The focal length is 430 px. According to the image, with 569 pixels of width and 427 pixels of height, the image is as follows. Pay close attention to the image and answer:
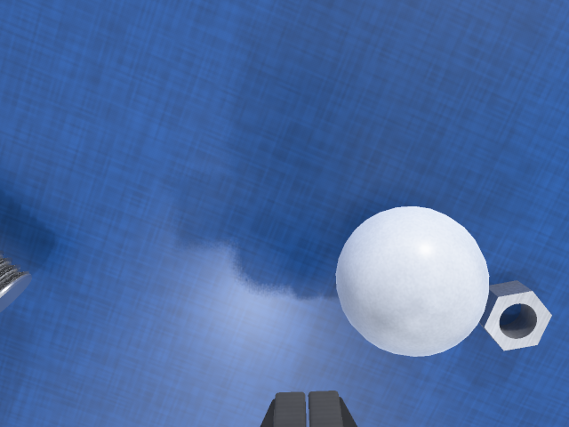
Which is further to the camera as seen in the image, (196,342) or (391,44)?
(196,342)

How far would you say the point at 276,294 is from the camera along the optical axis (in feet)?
0.493

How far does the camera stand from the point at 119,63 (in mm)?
137

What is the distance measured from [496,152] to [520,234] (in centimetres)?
2.9

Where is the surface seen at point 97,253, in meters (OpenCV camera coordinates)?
(-0.063, 0.014, 0.149)

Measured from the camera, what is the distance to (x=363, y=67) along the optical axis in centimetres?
13.5

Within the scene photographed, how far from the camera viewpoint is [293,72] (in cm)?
13.6

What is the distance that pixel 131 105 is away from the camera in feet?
0.457

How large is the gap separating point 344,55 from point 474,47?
0.040 metres

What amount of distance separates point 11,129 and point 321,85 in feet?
0.329

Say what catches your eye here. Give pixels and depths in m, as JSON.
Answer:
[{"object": "ball", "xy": [412, 281], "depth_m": 0.105}, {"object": "nut", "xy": [523, 324], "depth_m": 0.145}]

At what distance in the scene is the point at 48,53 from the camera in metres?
0.137

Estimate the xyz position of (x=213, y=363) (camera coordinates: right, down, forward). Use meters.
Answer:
(-0.025, 0.054, 0.156)

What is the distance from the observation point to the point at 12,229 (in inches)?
5.84

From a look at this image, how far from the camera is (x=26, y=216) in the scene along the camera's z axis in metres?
0.147
